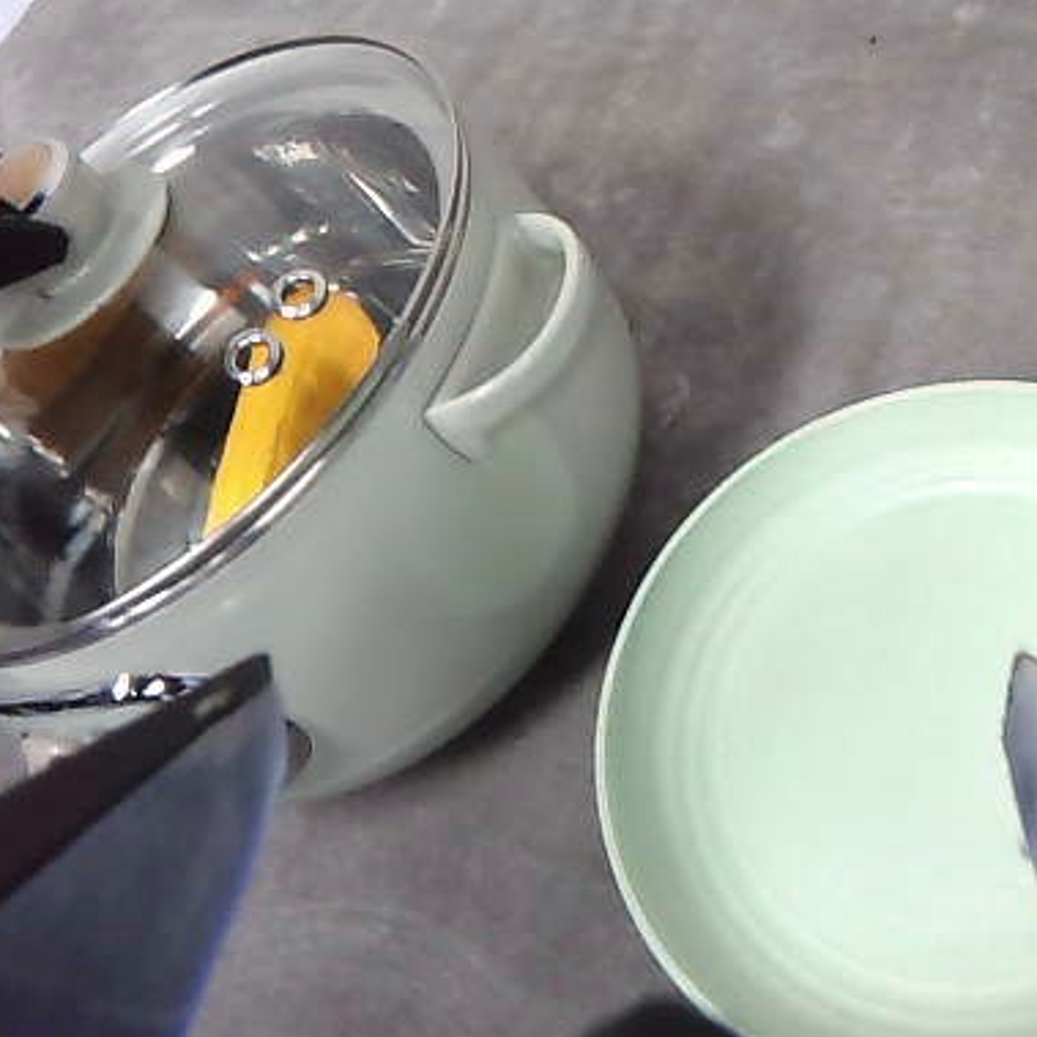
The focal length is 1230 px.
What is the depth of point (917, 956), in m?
0.318
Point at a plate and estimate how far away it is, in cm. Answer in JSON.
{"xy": [980, 729], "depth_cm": 34.1}
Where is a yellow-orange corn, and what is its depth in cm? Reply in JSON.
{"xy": [291, 411], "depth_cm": 42.1}
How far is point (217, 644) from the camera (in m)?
0.328
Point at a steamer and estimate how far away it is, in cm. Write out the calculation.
Location: (491, 507)
Edges: (3, 718), (511, 178)
Apparent size = √((511 − 3)² + (718 − 178)²) = 741 px
Real size ≈ 21.2 cm
Depth = focal length × real size ÷ apparent size = 1230 × 21.2 ÷ 741 = 35.2 cm
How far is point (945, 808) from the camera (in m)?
0.334
